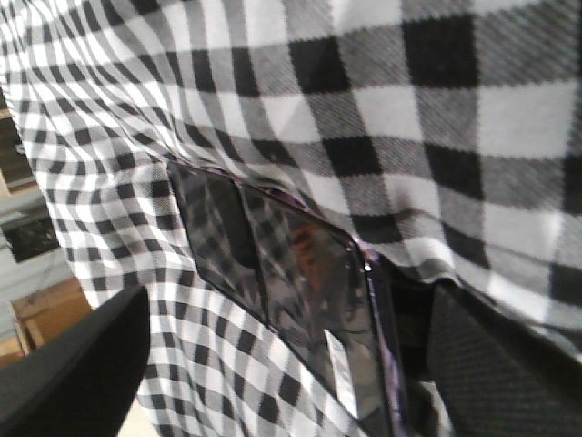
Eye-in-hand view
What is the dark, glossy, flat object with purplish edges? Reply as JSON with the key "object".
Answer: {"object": "phone"}
Point x=333, y=93 further away than the spot at x=341, y=360?
Answer: No
Please tell me the depth of point x=195, y=83 as seen from the camera. Answer in cm. Just the number.
Answer: 12.0
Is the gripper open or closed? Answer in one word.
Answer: Open
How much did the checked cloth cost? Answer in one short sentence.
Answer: I can't tell the cloth's price from the photo.
Depth estimate for point x=363, y=55, please. Answer in cm. Just the number.
Answer: 7.6
distance camera point x=291, y=420
Answer in cm. Just the number.
Answer: 19.2
